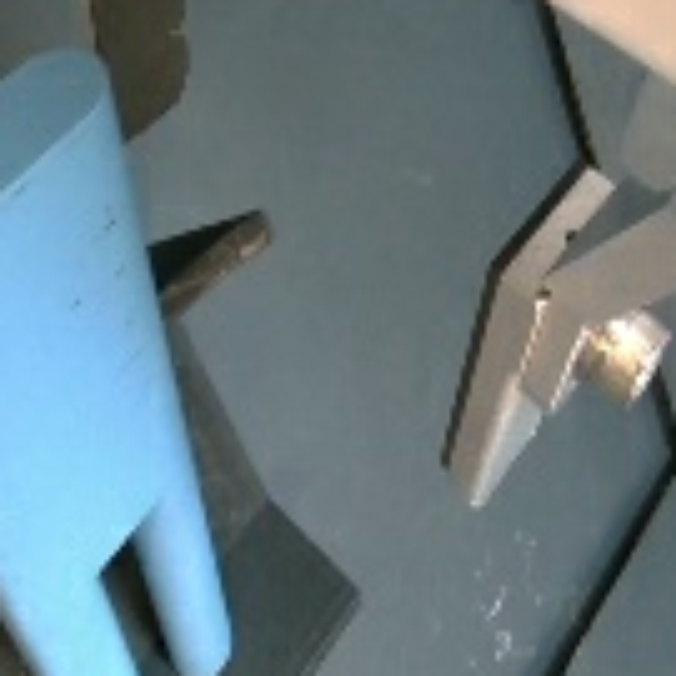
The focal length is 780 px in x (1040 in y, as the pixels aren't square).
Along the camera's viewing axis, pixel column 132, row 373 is 6.0 in out.
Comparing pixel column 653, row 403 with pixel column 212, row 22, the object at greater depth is pixel column 653, row 403.
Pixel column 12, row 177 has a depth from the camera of 4.5 in.
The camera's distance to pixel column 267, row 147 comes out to 10.8 in.
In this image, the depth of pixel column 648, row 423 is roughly 16.2 in.
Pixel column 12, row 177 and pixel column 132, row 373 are 1.7 in apart.
